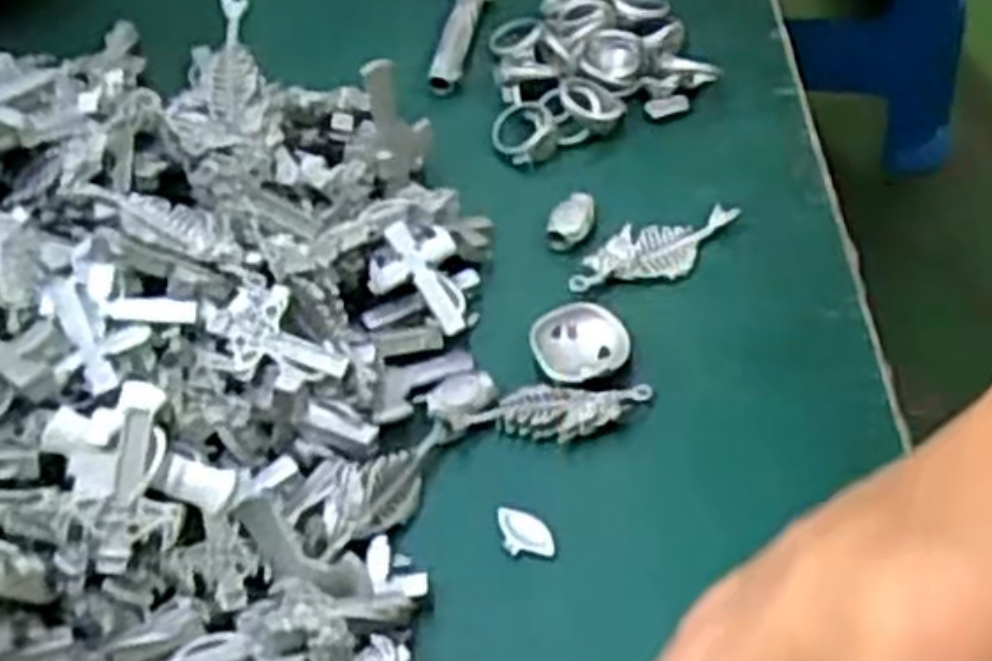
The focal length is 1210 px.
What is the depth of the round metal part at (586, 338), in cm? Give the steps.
Endpoints: (528, 342), (632, 342)
Actual span ~ 2.9 cm
Span in the image = 632 - 528 = 104 px
Depth = focal length * actual span / span in the image = 1210 * 2.9 / 104 = 33.7 cm
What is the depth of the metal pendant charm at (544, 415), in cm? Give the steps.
Endpoints: (459, 429), (653, 393)
Actual span ~ 5.4 cm
Span in the image = sqrt((653 - 459)**2 + (429 - 393)**2) = 197 px
Depth = focal length * actual span / span in the image = 1210 * 5.4 / 197 = 33.2 cm
